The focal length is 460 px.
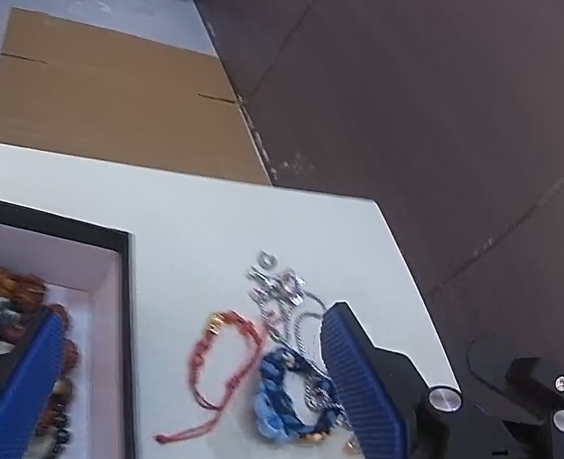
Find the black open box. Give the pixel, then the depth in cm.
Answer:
(120, 351), 17.1 cm

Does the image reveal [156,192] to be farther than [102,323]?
Yes

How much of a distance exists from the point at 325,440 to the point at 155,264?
6.00 inches

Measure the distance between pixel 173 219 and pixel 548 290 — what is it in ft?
1.922

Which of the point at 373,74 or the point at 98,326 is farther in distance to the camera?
the point at 373,74

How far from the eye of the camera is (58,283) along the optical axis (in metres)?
0.207

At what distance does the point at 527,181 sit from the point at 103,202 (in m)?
0.632

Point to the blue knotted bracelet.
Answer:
[277,399]

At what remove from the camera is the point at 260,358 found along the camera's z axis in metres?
0.274

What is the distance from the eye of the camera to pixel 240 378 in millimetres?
257

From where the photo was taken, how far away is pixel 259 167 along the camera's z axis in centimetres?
116.5

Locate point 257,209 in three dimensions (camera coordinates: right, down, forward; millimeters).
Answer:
(-19, -15, 352)

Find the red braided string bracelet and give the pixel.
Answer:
[222, 366]

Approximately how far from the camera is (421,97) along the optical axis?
81.7cm

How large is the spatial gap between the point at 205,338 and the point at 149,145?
2.663ft

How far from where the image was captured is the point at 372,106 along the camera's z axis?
0.912m

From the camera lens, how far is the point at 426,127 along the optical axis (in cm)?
80.9

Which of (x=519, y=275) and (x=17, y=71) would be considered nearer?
(x=519, y=275)

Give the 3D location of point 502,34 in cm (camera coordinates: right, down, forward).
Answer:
(39.7, -31.7, 67.5)

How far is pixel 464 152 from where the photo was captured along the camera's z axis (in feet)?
2.441
